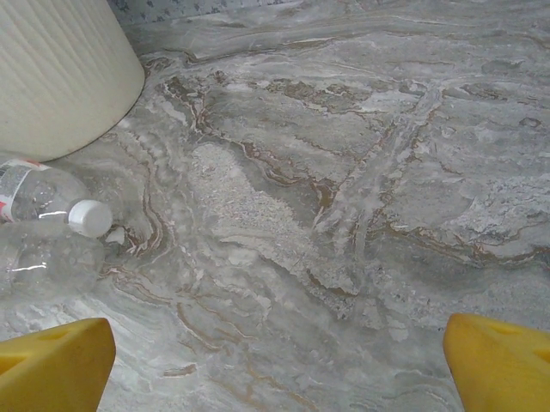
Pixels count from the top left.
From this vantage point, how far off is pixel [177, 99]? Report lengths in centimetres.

Roughly 42.3 centimetres.

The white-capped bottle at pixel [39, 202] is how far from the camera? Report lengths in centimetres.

Looks like 29.6 centimetres.

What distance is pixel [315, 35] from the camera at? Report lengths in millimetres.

Around 427 millimetres.

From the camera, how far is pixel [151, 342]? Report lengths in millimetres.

Close to 248 millimetres.

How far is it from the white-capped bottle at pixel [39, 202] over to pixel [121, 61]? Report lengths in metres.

Roughly 0.194 metres.

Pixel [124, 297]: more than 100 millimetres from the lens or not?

yep

